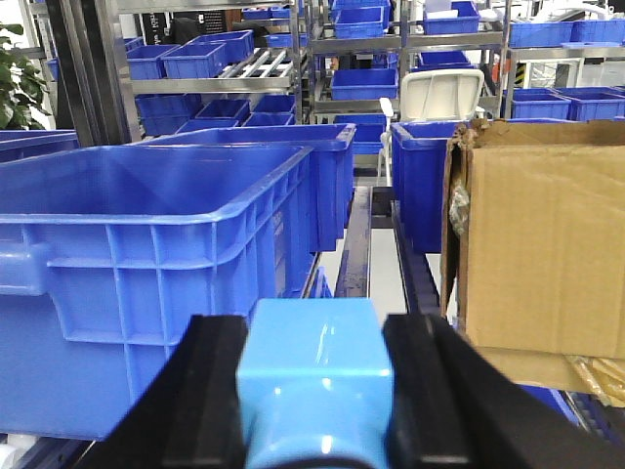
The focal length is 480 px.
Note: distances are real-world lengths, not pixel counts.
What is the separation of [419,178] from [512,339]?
349 mm

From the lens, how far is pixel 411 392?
86 millimetres

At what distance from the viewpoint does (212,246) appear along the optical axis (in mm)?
286

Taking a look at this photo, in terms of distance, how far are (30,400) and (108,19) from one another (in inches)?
25.17

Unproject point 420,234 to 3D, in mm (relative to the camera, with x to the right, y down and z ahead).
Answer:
(163, 20, 722)

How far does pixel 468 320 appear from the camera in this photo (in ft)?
1.264

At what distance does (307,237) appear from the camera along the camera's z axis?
678mm

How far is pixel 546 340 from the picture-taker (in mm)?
375

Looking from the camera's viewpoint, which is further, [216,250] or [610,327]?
[610,327]

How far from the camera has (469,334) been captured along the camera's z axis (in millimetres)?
388

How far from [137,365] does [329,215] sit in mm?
450

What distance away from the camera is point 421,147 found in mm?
676

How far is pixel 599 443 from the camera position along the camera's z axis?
0.216ft

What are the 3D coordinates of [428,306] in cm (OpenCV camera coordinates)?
(13.5, 10.0, 56.2)

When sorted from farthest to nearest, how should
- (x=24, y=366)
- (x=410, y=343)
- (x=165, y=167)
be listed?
1. (x=165, y=167)
2. (x=24, y=366)
3. (x=410, y=343)

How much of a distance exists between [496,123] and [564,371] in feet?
0.784

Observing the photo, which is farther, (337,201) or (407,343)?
(337,201)

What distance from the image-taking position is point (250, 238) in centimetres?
34.2

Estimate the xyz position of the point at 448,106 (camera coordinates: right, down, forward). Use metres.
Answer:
(0.685, -0.566, 2.419)

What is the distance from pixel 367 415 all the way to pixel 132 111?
0.797 m

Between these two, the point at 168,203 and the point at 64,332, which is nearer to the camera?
the point at 64,332

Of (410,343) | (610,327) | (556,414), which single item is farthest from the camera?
(610,327)

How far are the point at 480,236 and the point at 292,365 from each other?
306 millimetres
